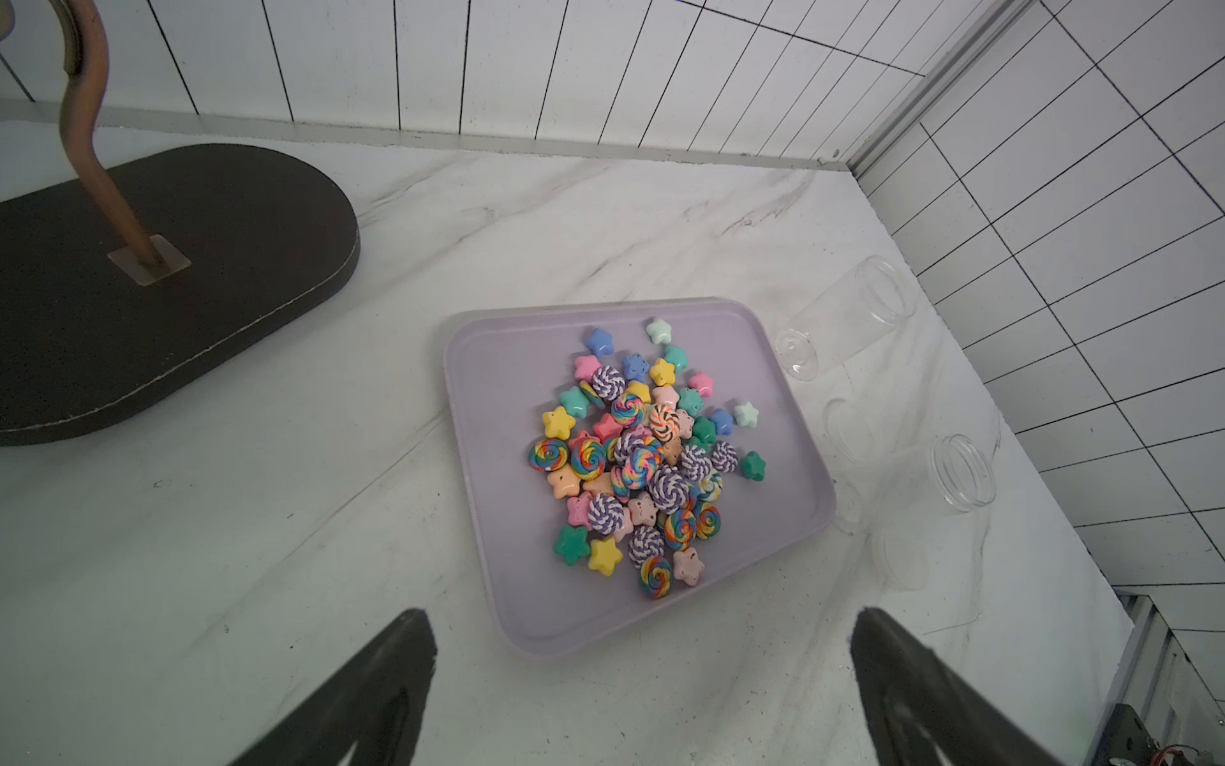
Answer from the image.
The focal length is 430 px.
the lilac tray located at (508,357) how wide 22.2 centimeters
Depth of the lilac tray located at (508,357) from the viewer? 31.6 centimeters
